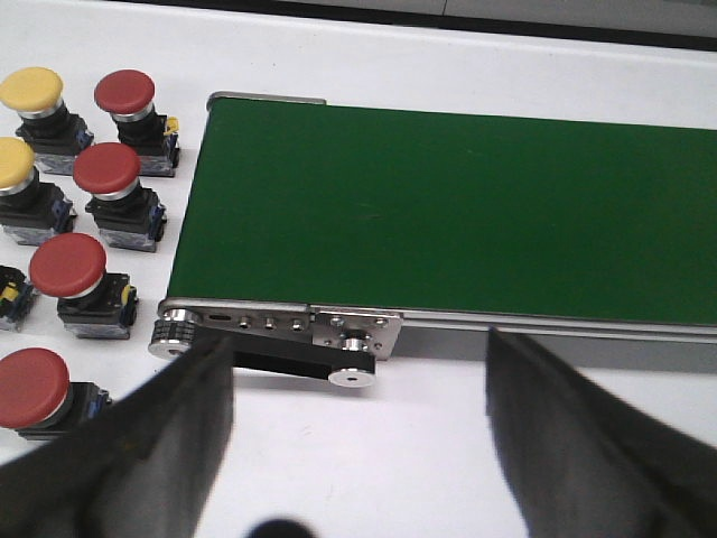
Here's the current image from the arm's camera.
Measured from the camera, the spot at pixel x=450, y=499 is 31.6 centimeters away.
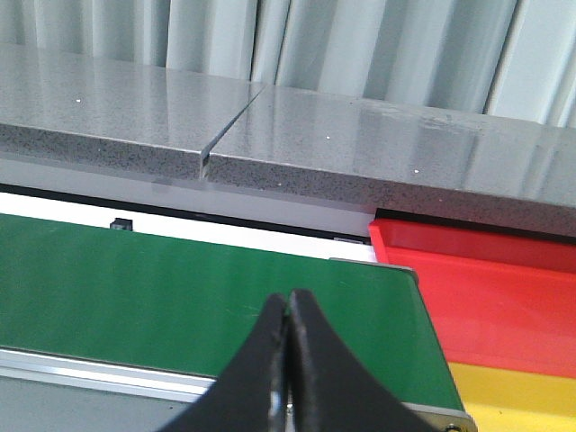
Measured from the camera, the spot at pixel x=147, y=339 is 27.4 centimeters away.
